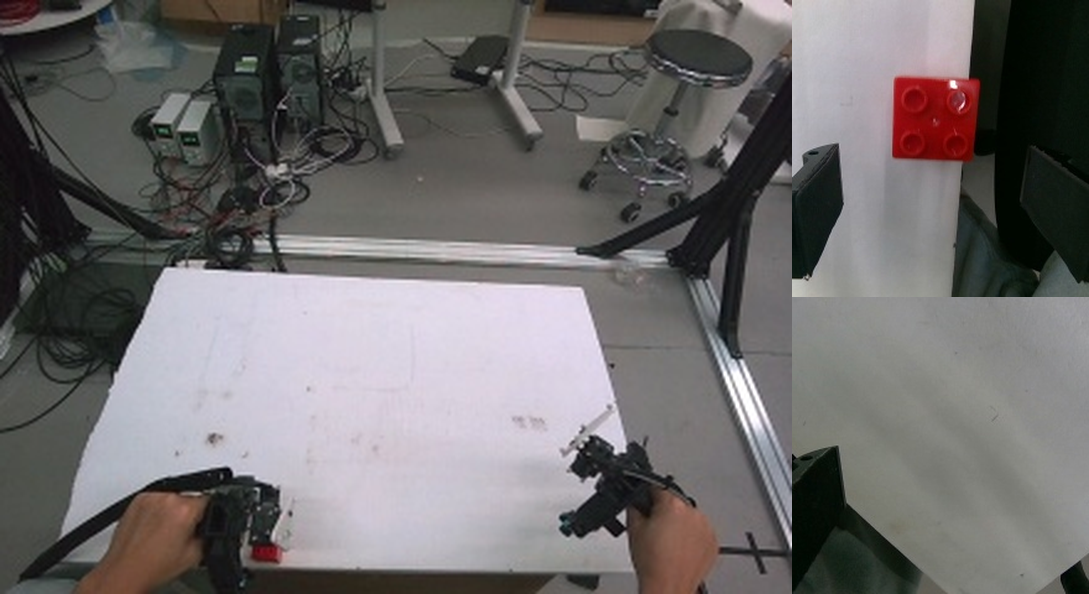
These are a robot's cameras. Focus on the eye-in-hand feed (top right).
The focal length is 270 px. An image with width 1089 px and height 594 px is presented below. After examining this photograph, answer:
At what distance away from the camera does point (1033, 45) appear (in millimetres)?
267

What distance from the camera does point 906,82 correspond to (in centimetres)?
9.2

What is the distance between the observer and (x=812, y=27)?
128 millimetres

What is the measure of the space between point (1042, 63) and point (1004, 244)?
213mm

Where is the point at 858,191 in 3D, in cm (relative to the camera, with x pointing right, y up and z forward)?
(-4.7, -2.5, 15.0)

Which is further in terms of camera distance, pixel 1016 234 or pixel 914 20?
pixel 1016 234

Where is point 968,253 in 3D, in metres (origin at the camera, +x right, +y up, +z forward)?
(0.034, -0.132, 0.344)

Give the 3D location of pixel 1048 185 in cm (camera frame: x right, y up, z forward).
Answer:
(3.4, -1.2, 9.1)

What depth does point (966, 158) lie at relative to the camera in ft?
0.332

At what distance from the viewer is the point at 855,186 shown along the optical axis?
0.149 m

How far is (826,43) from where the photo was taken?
130 mm

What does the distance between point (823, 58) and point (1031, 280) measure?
28.7 cm

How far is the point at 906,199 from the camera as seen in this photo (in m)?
0.153

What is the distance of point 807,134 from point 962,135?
0.092m

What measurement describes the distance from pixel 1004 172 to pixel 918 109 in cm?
25.0

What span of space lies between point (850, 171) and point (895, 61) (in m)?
0.065

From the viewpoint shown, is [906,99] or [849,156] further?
[849,156]

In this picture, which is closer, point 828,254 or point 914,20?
point 914,20

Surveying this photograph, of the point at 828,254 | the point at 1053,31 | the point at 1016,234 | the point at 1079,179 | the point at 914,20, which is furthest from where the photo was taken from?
the point at 1016,234

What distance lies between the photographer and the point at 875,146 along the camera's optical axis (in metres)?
0.144

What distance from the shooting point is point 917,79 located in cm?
9.2

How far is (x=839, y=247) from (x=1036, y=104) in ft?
0.717

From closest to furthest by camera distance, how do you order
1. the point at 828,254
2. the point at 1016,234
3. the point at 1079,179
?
the point at 1079,179, the point at 828,254, the point at 1016,234
